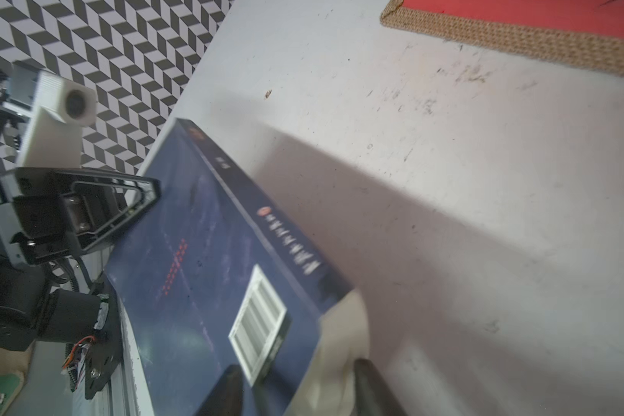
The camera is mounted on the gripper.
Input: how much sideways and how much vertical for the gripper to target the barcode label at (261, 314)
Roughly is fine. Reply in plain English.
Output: 1 cm to the left and 1 cm up in the gripper's frame.
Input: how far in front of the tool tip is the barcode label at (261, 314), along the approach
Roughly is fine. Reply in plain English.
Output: 2 cm more.
